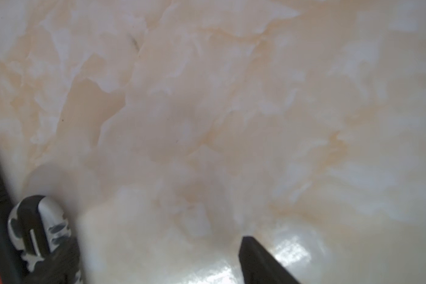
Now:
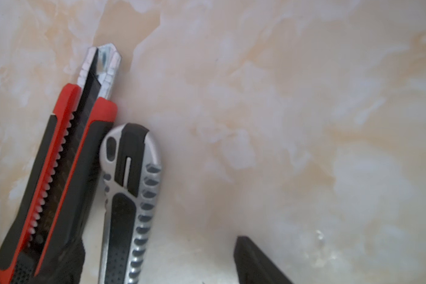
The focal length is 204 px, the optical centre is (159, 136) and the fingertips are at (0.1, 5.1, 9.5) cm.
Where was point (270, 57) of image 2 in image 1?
[222, 142]
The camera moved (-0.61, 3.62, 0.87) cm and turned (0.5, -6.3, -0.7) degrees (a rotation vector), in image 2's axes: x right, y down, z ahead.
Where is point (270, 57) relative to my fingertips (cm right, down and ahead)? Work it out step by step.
In image 1: (222, 142)
Lens distortion: small
Corrected for the turn = (222, 142) rotated by (-0.5, 6.3, 0.7) degrees = (247, 145)
Disparity in y = 145 − 57 = 88 px
Pixels from centre = 145 − 136 = 9 px
Depth = (focal length × move down − pixels from centre × move ahead) / disparity = (204 × 3.62 − 9 × 0.87) / 88 = (738.48 − 7.83) / 88 = 730.65 / 88 = 8.3 cm
Right of the camera ≈ 4.6 cm
Down from the camera ≈ -3.0 cm
From the fingertips = (right, down, depth) − fingertips = (4.6, -3.0, 8.3) − (0.1, 5.1, 9.5) = (4.5, -8.1, -1.2) cm
Between the fingers? no
